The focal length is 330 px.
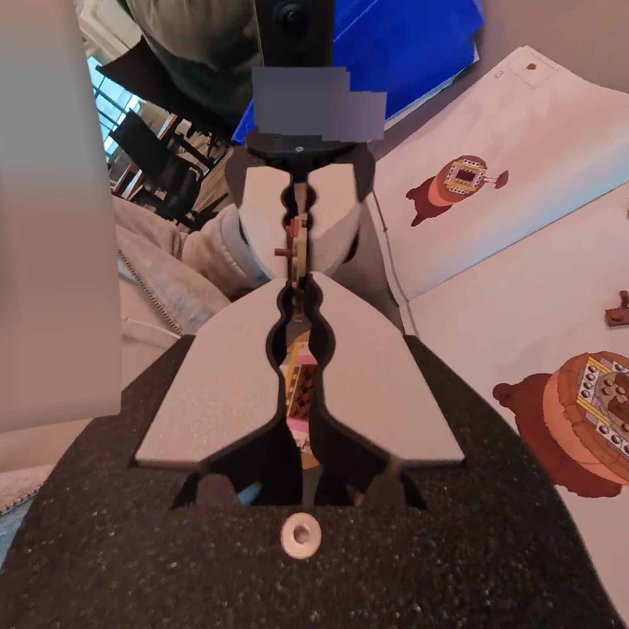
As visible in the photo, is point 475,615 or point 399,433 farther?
point 399,433

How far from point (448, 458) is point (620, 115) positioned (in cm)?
24.8

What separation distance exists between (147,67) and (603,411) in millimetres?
1196

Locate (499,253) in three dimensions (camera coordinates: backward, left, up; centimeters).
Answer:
(-22.2, -12.2, 4.1)

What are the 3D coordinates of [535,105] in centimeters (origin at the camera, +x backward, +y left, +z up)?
(-25.6, -17.0, 16.2)

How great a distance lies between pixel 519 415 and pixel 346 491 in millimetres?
111

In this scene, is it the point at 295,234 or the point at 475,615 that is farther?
the point at 295,234

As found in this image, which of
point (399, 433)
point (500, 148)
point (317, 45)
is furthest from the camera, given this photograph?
point (500, 148)

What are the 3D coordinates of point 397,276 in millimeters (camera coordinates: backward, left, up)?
(-270, -67, 32)

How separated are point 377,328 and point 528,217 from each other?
18.0 cm

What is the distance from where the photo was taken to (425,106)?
14.06 inches

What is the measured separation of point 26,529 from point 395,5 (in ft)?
1.311

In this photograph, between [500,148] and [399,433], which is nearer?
[399,433]

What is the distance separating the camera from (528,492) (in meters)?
0.061

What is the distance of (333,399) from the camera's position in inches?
2.99

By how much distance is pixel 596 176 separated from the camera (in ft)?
0.643

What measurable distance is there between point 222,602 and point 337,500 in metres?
0.192

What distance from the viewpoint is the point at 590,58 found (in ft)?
0.794

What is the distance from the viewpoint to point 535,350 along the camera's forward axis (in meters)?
0.184

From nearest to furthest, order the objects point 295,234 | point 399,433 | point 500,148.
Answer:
point 399,433
point 295,234
point 500,148

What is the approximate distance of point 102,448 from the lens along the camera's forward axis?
65 mm

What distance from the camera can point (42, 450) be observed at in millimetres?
197

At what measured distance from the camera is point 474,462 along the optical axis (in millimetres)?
65
